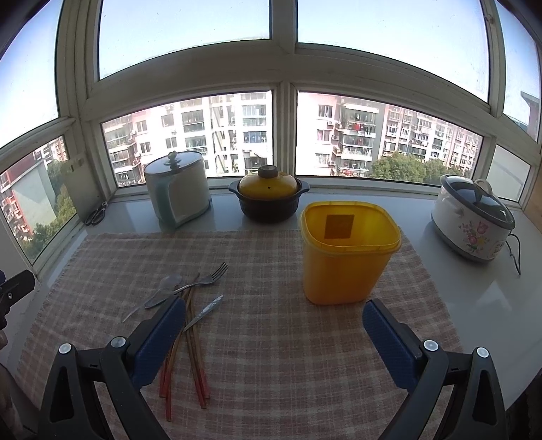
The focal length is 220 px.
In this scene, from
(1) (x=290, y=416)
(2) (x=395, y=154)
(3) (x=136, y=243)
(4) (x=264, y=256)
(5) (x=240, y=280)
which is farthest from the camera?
(2) (x=395, y=154)

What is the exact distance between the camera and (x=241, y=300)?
1.160ft

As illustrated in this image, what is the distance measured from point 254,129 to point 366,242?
469 mm

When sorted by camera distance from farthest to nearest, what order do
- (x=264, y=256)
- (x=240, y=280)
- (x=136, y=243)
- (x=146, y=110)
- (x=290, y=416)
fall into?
(x=146, y=110)
(x=136, y=243)
(x=264, y=256)
(x=240, y=280)
(x=290, y=416)

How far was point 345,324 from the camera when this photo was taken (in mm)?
304

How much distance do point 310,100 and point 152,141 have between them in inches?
20.86

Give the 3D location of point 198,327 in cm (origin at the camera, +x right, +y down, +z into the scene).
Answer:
(-11.7, 17.2, 30.6)

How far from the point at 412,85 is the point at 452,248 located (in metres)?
0.483

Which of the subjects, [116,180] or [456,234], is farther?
[116,180]

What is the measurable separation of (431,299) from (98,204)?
1.056 m

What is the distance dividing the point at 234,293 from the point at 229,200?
0.339 metres

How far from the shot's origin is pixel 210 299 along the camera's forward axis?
0.355 metres

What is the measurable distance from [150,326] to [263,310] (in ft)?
0.934

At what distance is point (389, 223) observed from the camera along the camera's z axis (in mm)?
304

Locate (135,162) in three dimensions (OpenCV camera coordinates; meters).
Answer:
(-0.500, -0.220, 0.674)

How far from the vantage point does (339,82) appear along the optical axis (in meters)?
0.481

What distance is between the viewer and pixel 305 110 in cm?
58.9

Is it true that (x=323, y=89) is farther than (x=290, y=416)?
Yes

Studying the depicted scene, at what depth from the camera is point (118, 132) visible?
23.62 inches

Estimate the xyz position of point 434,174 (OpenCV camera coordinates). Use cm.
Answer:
(65.5, -19.7, 68.4)

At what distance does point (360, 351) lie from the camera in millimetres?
263

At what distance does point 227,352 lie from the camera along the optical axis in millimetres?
273

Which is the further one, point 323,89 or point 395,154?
point 395,154
